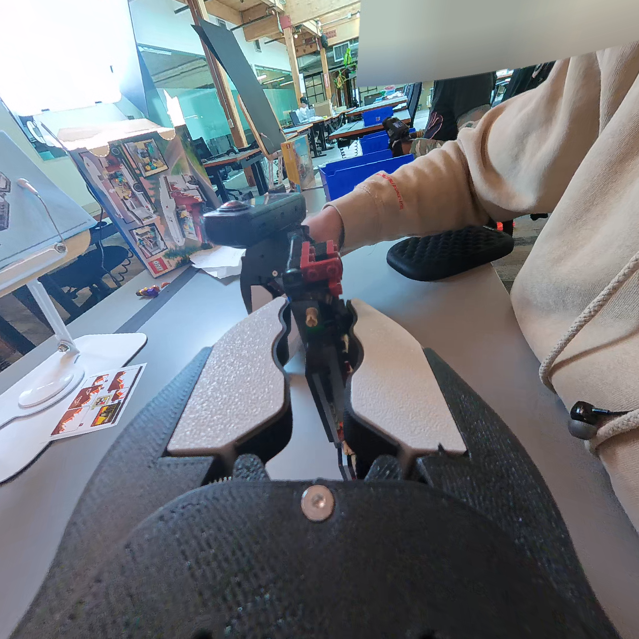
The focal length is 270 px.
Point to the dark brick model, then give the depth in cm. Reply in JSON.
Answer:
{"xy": [319, 277], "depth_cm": 10.6}

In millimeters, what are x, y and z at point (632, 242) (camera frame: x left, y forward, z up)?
(-206, 176, 51)

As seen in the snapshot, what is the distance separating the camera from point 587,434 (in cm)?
17.9

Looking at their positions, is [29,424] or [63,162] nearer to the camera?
[29,424]

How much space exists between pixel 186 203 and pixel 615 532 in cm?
77.1

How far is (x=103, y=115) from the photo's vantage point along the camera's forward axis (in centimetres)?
61.6

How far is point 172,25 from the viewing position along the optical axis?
15.273 ft

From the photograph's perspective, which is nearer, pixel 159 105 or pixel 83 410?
pixel 83 410

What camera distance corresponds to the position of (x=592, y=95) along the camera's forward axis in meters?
0.229

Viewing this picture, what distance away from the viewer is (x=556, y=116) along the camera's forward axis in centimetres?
25.7

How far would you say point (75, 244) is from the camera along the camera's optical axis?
14.46 inches

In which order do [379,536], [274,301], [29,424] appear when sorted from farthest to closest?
[29,424]
[274,301]
[379,536]

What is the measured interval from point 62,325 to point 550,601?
1.775 ft

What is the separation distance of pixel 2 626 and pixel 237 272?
462mm

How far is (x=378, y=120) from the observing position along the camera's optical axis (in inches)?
103.09

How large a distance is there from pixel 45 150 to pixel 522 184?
5.013 meters

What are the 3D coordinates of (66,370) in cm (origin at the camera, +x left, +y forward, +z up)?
(36.4, 38.6, -7.3)

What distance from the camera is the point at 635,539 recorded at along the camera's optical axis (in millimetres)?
154
